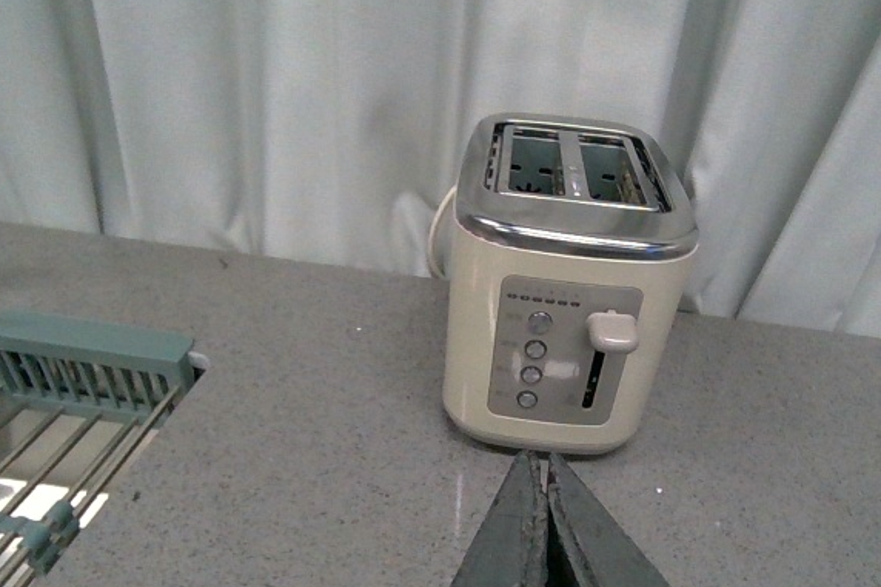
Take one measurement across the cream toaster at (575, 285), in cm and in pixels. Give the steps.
Real size: about 14.1 cm
Opposite edges: (450, 273), (680, 296)
Size in pixels = sqrt((680 - 450)^2 + (296 - 273)^2) = 231 px
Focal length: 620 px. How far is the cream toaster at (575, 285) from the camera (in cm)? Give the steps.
Distance = focal length * real size / size in pixels = 620 * 14.1 / 231 = 37.8 cm
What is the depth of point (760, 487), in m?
0.449
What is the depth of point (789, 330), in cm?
63.1
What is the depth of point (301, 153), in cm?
59.1
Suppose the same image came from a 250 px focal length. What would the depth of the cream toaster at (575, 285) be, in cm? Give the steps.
Distance = focal length * real size / size in pixels = 250 * 14.1 / 231 = 15.3 cm
